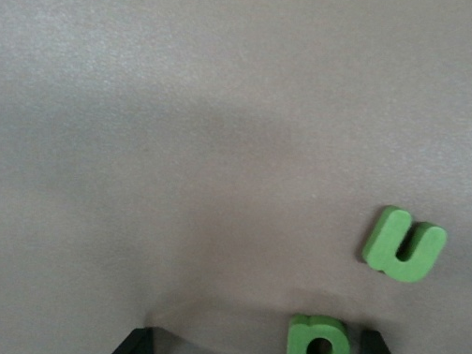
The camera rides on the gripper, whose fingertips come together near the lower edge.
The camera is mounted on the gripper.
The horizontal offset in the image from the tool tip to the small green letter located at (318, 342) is 2.6 centimetres to the right.
